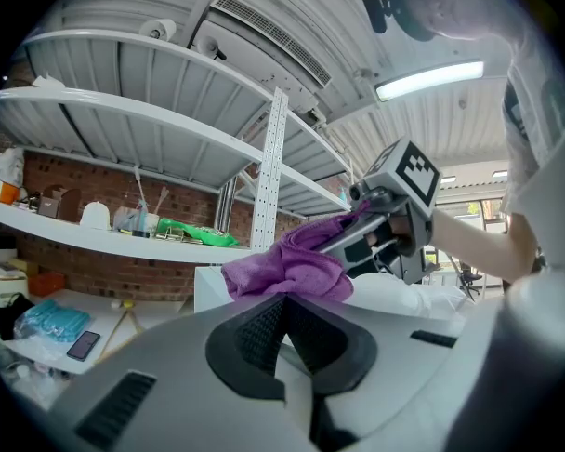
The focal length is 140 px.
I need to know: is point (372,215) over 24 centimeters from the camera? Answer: No
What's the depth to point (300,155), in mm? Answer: 1200 millimeters
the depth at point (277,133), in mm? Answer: 648 millimeters
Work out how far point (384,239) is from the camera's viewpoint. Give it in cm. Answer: 12.4 centimeters
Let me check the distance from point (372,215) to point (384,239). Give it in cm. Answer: 2.8 centimeters
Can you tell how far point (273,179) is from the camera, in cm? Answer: 61.3 centimeters
